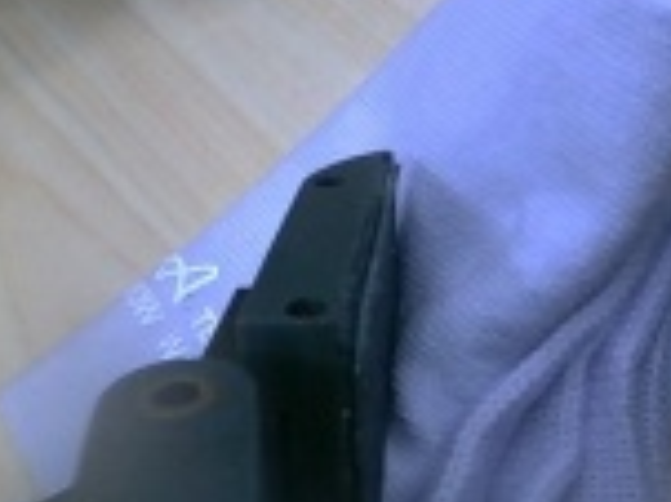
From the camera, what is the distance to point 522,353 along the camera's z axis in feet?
0.282

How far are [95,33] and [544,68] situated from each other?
4.36 inches

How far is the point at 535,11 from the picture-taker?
0.308 feet

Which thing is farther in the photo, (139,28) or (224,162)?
(139,28)

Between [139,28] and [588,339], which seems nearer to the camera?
[588,339]

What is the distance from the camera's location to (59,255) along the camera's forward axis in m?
0.155

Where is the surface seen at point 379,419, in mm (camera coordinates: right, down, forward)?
(4, 14, 81)

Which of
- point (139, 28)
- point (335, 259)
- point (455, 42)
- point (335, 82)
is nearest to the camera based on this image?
point (335, 259)

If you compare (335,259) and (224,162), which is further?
(224,162)

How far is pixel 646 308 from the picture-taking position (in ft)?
0.286

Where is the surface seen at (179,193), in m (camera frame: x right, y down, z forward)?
(-0.023, -0.009, 0.152)

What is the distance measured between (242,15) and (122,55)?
0.023 m

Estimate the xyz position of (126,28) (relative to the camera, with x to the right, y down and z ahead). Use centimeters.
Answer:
(-3.7, -4.0, 17.8)

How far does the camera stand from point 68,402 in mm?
98

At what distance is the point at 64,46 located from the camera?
0.182m

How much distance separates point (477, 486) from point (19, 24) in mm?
144

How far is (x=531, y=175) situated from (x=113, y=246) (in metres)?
0.080

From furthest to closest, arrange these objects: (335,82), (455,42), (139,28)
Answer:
1. (139,28)
2. (335,82)
3. (455,42)

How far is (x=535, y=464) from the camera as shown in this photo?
0.277ft

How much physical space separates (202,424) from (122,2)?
0.134 metres

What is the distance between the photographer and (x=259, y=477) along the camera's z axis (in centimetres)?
5.9

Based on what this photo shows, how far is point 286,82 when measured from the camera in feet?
0.509

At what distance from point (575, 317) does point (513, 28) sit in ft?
0.098
